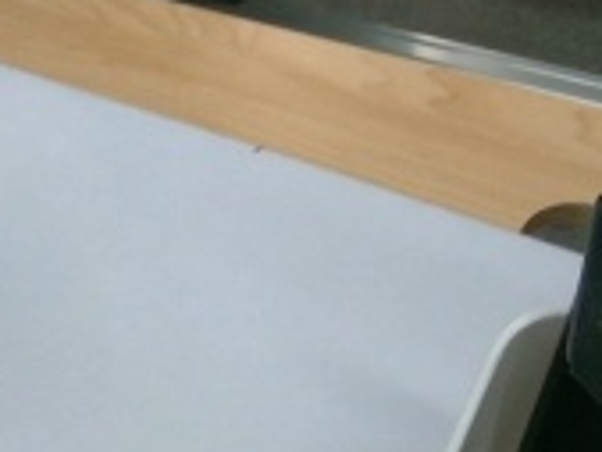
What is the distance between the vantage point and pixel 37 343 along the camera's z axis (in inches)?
13.37

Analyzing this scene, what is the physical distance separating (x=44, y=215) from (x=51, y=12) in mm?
198

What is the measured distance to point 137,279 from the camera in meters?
0.35

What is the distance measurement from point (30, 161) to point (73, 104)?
0.144 ft

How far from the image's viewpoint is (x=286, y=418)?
302mm

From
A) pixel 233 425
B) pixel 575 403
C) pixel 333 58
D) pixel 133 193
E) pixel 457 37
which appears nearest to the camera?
pixel 575 403

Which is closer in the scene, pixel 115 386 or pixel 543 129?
pixel 115 386

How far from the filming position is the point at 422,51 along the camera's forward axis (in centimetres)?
137.7

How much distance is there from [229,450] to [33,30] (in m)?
0.34

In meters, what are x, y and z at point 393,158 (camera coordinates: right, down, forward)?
(0.046, -0.034, 0.402)

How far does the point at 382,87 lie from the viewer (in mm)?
434

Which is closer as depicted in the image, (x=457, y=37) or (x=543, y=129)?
(x=543, y=129)

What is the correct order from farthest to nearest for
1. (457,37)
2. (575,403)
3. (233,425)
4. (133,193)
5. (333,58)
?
(457,37) > (333,58) > (133,193) > (233,425) > (575,403)

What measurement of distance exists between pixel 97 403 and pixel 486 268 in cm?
17.2

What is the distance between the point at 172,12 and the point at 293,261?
0.23m

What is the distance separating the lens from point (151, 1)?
0.51 m

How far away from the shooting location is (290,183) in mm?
374

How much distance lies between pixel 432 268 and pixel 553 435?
4.70 inches

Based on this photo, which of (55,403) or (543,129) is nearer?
(55,403)

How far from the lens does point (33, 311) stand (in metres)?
0.35

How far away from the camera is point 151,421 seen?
309 mm

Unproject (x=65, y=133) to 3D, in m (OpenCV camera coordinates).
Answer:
(-0.130, -0.051, 0.419)

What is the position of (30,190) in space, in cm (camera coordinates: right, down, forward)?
(-14.3, -1.9, 39.7)
